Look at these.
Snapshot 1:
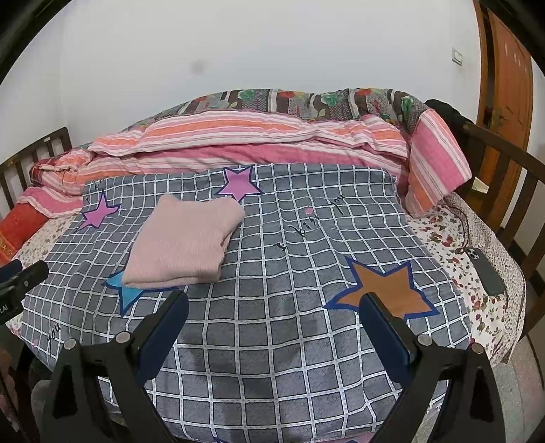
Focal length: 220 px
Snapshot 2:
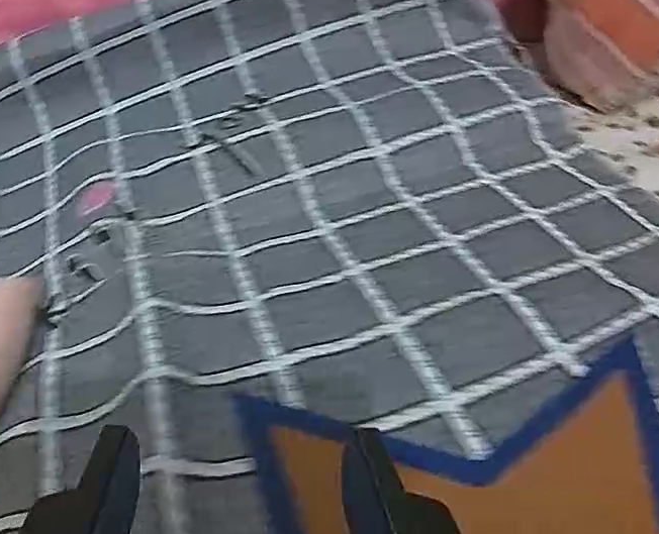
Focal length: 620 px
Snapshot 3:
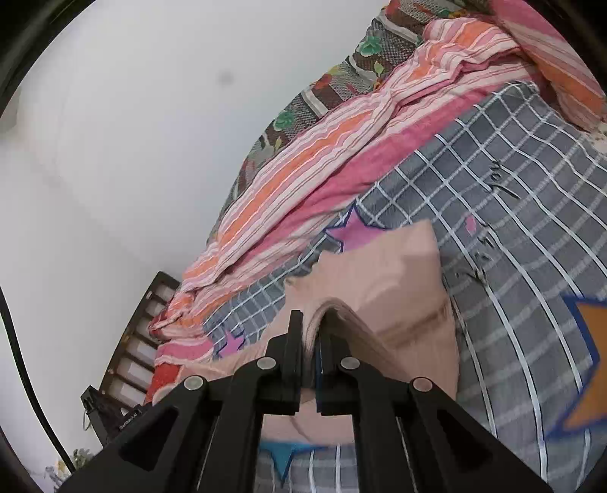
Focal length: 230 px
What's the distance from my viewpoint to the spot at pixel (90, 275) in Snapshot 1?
The depth of the spot at pixel (90, 275) in Snapshot 1 is 31.6 centimeters.
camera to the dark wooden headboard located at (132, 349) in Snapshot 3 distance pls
The depth of the dark wooden headboard located at (132, 349) in Snapshot 3 is 89.1 centimeters.
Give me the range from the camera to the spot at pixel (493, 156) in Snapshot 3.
The spot at pixel (493, 156) in Snapshot 3 lies at roughly 23.5 centimeters from the camera.
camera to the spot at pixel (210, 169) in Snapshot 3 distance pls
From where the picture was taken, the spot at pixel (210, 169) in Snapshot 3 is about 70.4 centimeters away.
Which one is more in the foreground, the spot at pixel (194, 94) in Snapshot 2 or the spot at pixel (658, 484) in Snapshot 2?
Of the spot at pixel (194, 94) in Snapshot 2 and the spot at pixel (658, 484) in Snapshot 2, the one in front from the camera's view is the spot at pixel (658, 484) in Snapshot 2.
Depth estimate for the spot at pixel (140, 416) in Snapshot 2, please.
Looking through the camera, the spot at pixel (140, 416) in Snapshot 2 is about 17.7 centimeters away.
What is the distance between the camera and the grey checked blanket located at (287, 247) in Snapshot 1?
In camera coordinates, the grey checked blanket located at (287, 247) in Snapshot 1 has a depth of 39.2 centimeters.
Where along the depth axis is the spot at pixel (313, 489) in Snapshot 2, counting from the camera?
The spot at pixel (313, 489) in Snapshot 2 appears at a camera distance of 16.0 centimeters.
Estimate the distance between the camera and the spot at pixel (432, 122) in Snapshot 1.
Seen from the camera, the spot at pixel (432, 122) in Snapshot 1 lies at a depth of 42.4 centimeters.
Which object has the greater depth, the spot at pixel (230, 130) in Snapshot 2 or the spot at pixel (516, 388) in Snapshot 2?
Between the spot at pixel (230, 130) in Snapshot 2 and the spot at pixel (516, 388) in Snapshot 2, the greater distance from the camera belongs to the spot at pixel (230, 130) in Snapshot 2.
